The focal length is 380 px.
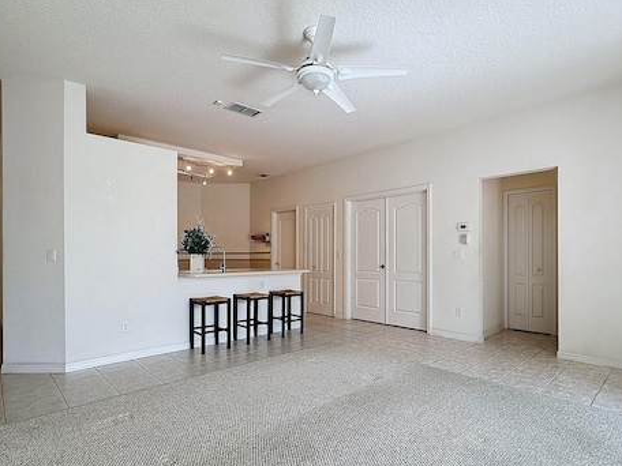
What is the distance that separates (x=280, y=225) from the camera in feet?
27.6

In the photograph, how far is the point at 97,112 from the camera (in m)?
4.83

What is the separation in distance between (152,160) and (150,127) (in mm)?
1124

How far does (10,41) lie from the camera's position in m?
3.27

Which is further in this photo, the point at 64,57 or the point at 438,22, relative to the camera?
the point at 64,57

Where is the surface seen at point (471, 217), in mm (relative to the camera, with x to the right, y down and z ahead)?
(2148, -200, 4911)

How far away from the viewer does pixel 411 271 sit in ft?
18.8

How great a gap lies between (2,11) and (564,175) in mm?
5179

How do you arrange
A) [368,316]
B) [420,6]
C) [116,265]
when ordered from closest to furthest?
[420,6] → [116,265] → [368,316]

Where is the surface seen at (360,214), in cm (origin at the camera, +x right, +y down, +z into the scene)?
(89, -31, 655)

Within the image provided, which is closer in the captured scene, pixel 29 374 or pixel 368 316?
pixel 29 374

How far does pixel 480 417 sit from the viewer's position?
254 cm

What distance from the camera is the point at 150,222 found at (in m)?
4.44

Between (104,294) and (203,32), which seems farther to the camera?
(104,294)

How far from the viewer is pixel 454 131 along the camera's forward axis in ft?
16.8

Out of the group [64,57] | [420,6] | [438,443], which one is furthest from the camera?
[64,57]

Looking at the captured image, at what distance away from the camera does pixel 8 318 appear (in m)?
3.81

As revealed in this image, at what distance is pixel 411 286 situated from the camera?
573cm

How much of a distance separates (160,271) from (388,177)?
142 inches

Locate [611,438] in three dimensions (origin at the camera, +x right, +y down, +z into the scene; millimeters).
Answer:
(1914, 1305, 2204)

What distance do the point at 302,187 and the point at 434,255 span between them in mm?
3289

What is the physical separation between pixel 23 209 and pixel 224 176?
464 cm

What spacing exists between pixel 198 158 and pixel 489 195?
4676 millimetres
